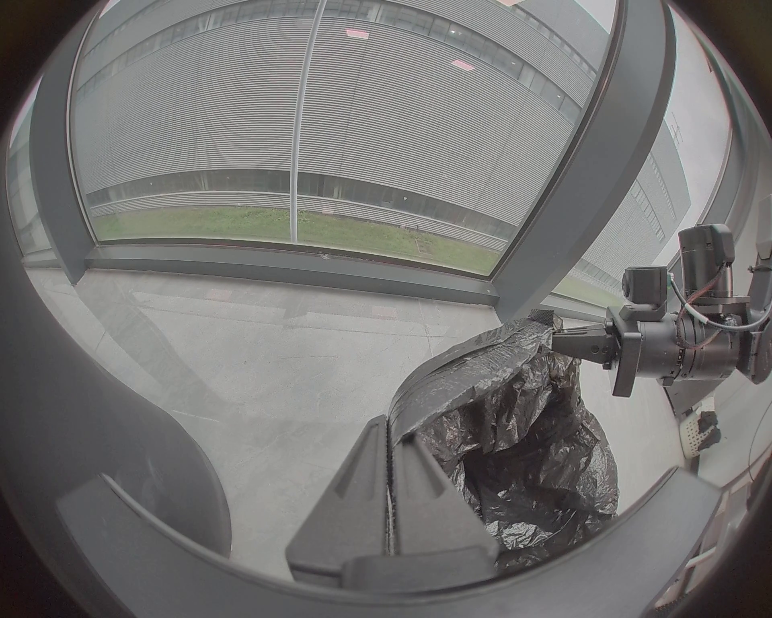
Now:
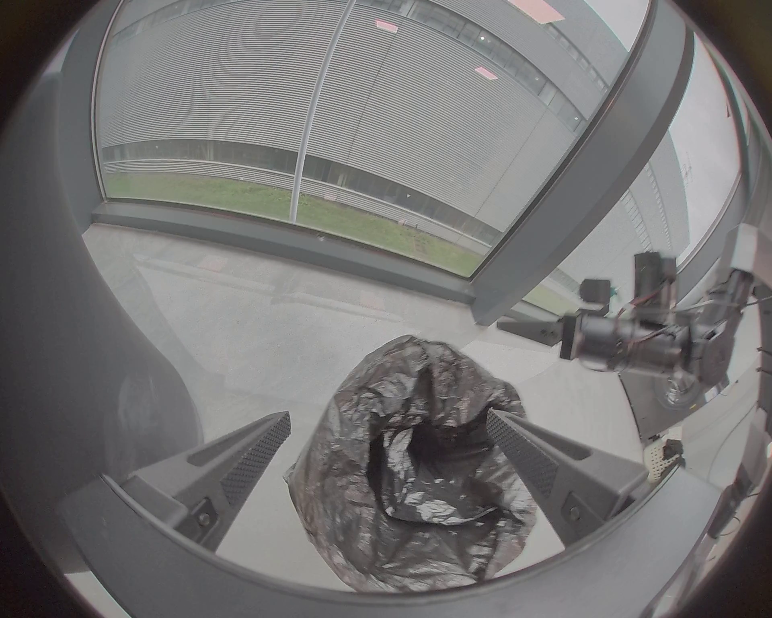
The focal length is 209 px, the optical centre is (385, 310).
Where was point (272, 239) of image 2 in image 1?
[272, 264]
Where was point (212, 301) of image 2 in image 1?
[216, 341]
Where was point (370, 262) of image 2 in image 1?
[382, 275]
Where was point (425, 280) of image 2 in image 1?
[443, 286]
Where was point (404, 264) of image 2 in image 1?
[418, 272]
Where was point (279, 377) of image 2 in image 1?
[299, 419]
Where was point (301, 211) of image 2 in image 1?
[301, 229]
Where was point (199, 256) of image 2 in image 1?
[197, 293]
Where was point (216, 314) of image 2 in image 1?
[221, 355]
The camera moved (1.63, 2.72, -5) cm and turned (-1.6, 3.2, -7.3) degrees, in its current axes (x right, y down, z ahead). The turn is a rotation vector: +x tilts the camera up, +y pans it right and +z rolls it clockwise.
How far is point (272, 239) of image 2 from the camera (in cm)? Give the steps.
Same point in image 1: (272, 264)
Lens distortion: too large to triangulate
Depth by eye: about 48.5 cm
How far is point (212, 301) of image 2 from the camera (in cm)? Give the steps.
Same point in image 1: (216, 341)
Lens distortion: too large to triangulate
Depth by eye: about 37.3 cm
